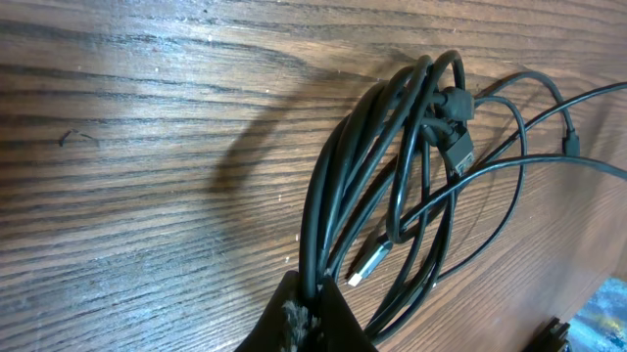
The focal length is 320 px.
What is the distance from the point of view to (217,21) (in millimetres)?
101

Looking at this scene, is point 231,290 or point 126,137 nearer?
point 126,137

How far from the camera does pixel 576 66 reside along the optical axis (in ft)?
0.939

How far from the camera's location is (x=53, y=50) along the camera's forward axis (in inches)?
3.16

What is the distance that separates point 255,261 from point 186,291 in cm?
2.9

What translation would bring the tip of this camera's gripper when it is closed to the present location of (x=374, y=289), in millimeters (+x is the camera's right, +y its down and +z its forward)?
(37, 34, 96)

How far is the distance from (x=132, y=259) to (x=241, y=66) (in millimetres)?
74

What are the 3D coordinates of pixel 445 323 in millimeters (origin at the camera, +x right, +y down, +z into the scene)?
(109, 122, 263)

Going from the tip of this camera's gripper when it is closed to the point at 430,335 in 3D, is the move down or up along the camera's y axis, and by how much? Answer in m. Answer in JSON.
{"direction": "down", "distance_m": 0.094}

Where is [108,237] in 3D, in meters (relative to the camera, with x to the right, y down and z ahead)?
(-0.064, 0.019, 0.099)

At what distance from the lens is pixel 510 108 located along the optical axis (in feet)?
0.733

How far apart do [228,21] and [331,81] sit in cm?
4.7

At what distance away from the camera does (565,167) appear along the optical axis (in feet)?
1.120

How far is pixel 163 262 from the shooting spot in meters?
0.111

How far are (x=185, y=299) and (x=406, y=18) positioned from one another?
15.5 cm

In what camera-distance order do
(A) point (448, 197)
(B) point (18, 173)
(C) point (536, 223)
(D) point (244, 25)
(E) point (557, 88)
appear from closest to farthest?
(B) point (18, 173), (D) point (244, 25), (A) point (448, 197), (E) point (557, 88), (C) point (536, 223)

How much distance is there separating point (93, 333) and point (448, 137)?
0.164 metres

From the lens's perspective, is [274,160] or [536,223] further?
[536,223]

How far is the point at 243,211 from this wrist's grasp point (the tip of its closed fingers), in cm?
4.4

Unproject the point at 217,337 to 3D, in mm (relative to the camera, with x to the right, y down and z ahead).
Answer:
(-41, 68, 133)

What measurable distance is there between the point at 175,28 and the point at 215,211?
6.2cm

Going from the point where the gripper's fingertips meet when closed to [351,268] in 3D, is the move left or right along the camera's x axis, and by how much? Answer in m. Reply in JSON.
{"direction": "right", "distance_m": 0.021}

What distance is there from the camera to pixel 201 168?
0.110 m

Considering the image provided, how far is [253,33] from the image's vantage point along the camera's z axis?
109mm

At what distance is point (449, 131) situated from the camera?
0.502 feet

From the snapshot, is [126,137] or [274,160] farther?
[274,160]

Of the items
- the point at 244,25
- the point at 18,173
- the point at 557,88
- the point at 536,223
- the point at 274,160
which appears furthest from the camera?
the point at 536,223
